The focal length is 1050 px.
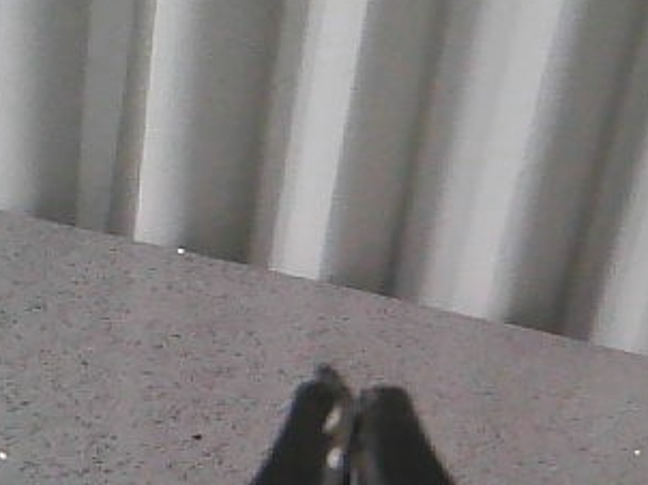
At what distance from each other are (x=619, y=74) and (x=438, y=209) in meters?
0.161

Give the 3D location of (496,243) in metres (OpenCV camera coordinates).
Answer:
(0.124, 0.001, 0.753)

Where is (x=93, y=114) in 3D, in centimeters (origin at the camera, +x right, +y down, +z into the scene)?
(-17.6, -9.8, 80.2)

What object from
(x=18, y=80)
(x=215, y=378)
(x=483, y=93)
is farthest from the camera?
(x=18, y=80)

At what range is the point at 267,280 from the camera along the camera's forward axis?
30.80 inches

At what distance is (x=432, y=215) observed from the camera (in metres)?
0.774

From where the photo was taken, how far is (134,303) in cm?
72.5

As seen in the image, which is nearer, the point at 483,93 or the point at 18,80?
the point at 483,93

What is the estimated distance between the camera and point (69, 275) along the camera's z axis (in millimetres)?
748

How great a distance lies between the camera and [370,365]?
2.289 feet

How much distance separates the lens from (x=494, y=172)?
734 millimetres

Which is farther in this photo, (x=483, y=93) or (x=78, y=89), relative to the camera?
(x=78, y=89)

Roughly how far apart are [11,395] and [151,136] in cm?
23.4

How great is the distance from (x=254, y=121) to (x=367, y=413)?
67.9cm

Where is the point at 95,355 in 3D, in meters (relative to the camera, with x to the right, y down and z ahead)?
(-0.142, 0.070, 0.667)

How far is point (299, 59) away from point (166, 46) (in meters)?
0.094

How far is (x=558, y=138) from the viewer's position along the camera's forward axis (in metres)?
0.714

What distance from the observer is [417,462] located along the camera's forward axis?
9.5 cm

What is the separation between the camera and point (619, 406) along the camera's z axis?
0.694 m

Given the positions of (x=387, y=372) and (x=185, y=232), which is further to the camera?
(x=185, y=232)

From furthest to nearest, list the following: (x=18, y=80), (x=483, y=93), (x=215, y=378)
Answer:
(x=18, y=80) → (x=483, y=93) → (x=215, y=378)

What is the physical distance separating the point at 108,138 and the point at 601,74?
14.56 inches

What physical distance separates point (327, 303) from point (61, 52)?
0.882ft
